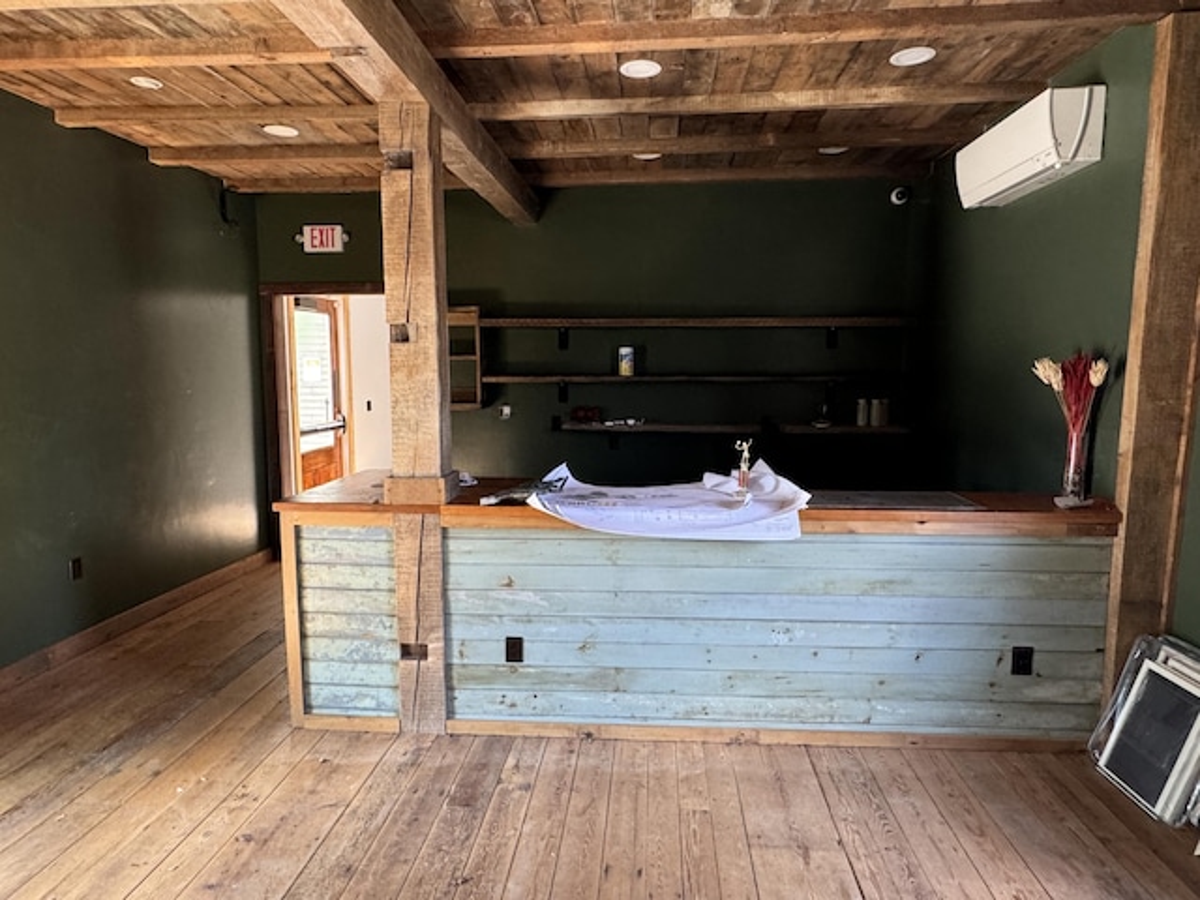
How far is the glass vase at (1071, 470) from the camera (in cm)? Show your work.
Edges: (1070, 433), (1077, 508)
Physical size ≈ 27.2 cm
Size in pixels = √((1077 − 1070)² + (508 − 433)²) = 75 px
Focal length ≈ 720 px
Distance = focal length × physical size / size in pixels = 720 × 27.2 / 75 = 261.1 cm
